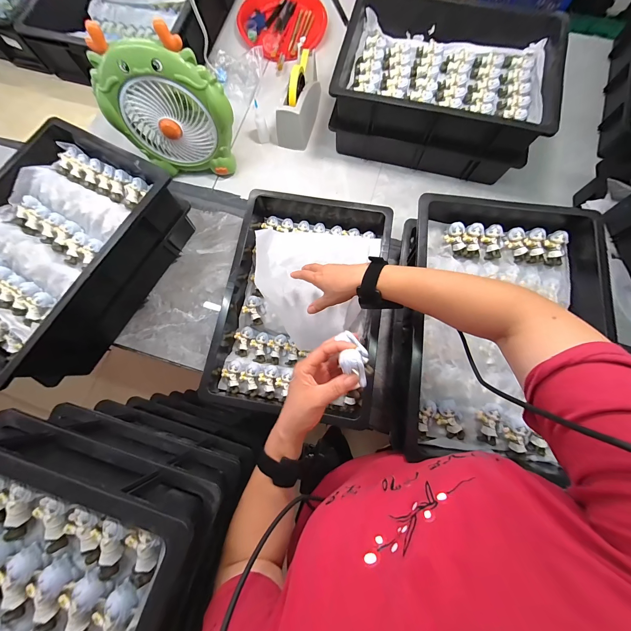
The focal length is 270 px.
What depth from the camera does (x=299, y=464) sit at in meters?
0.352

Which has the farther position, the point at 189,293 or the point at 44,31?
the point at 44,31

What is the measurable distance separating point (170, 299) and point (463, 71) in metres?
0.820

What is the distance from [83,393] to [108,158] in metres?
1.263

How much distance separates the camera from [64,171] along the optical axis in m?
0.551

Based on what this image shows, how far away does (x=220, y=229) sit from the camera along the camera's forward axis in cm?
65.6

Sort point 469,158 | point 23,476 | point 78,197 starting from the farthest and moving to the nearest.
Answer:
point 469,158 → point 78,197 → point 23,476

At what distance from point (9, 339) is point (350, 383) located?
0.592 meters

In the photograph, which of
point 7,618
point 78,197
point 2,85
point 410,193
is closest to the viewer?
point 7,618

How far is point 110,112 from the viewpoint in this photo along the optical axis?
53.7cm

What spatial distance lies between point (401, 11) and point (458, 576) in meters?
0.950

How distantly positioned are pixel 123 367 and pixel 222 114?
56.80 inches

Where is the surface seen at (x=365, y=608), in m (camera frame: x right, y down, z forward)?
(0.034, 0.203, 0.190)

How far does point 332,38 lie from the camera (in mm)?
748

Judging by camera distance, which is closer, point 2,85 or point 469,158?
point 469,158

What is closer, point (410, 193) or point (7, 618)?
point (7, 618)

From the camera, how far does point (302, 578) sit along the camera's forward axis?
232 millimetres

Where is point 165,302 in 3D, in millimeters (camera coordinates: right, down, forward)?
(-337, -29, 615)

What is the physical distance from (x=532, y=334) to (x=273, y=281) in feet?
1.336

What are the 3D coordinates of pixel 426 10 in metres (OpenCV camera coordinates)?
(0.242, -0.666, 0.598)

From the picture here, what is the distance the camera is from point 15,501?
287 millimetres

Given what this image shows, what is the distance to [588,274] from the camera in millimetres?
462

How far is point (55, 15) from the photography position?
72.3 centimetres
